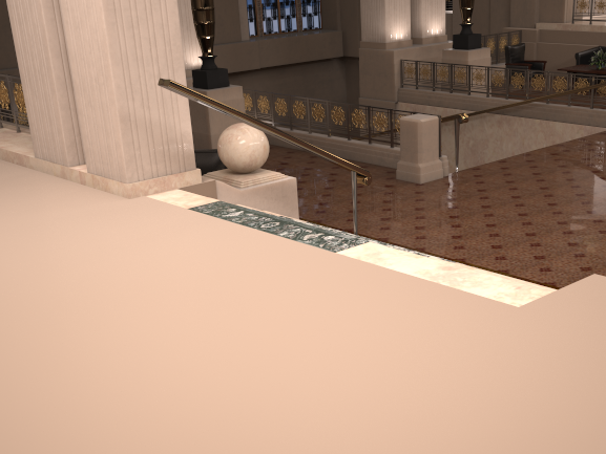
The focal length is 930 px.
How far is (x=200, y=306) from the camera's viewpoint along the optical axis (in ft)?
18.1

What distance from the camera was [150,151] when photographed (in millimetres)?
8203

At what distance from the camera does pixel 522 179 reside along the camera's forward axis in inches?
476

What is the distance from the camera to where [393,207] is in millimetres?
11140

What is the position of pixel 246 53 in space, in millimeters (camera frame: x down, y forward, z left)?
(-4310, 24395, 1398)

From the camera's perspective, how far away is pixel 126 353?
16.0 feet

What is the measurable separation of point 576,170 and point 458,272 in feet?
23.7

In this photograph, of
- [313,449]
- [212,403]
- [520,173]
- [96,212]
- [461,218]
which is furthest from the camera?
[520,173]

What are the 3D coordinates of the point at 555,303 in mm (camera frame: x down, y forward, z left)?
(431, 5213, -1443)

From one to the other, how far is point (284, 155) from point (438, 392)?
1029cm

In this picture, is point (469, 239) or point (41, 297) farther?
point (469, 239)

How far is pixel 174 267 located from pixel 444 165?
6.88 metres

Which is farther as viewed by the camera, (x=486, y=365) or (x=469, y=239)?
(x=469, y=239)

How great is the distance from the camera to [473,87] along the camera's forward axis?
1812 cm

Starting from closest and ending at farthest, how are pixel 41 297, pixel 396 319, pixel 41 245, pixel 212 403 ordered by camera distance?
pixel 212 403 < pixel 396 319 < pixel 41 297 < pixel 41 245

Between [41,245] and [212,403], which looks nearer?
[212,403]

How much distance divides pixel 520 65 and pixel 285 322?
1552cm

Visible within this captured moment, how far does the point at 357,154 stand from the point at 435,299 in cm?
838

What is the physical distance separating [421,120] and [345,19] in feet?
49.6

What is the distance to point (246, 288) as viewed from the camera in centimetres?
576

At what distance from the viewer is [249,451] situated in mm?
3810

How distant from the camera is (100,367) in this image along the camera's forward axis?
187 inches

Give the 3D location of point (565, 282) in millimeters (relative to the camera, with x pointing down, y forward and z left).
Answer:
(496, 8313, -2391)
